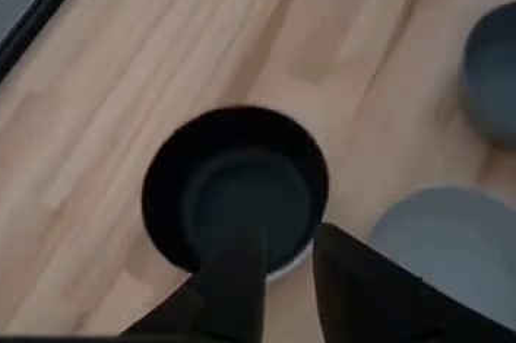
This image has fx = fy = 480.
What distance separates the black bowl located at (236,183) from the camera?
A: 18.4 inches B: 25.9 inches
Answer: A
Compute the lateral displacement of the mid grey bowl located at (449,232) from the center of the fingertips.
A: left: 7.1 inches B: right: 7.1 inches
Answer: B
Compared with the jaws, is the black bowl located at (236,183) on the left or the right?
A: left B: right
Answer: A
